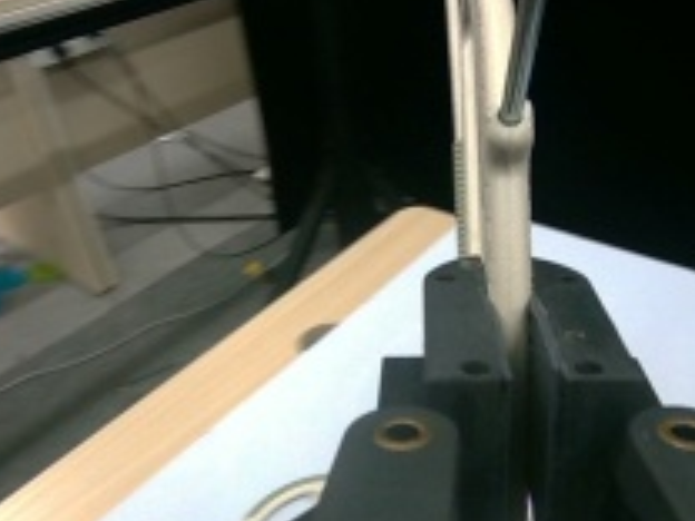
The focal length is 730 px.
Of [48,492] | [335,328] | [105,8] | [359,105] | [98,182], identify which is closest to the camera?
[48,492]

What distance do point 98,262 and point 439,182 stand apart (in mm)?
868

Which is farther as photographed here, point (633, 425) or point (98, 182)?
point (98, 182)

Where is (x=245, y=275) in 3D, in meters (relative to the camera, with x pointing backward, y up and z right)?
(-1.893, -0.039, -0.250)

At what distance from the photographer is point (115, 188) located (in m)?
2.355

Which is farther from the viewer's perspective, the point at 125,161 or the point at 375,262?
the point at 125,161

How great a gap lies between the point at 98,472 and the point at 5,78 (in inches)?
47.41

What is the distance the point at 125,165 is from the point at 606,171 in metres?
1.719

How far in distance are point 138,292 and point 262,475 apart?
4.669 ft

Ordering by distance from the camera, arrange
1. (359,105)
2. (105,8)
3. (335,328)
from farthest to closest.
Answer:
(359,105) → (105,8) → (335,328)

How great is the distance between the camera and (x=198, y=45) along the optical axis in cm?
179.0

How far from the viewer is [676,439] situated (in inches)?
2.68

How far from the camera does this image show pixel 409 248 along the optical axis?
0.778m

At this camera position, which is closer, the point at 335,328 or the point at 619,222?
the point at 335,328

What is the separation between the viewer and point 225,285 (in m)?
1.866

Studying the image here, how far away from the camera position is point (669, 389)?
0.542 m

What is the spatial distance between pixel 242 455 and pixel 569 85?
880mm

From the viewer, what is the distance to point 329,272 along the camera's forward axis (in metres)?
0.764

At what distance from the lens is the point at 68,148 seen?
1.685m

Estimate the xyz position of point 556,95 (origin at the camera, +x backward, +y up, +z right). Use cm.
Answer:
(-120.0, 28.1, 35.6)

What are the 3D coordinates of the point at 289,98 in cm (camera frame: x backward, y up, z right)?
(-153.8, 33.6, -11.5)

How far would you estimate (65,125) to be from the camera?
1.663 meters
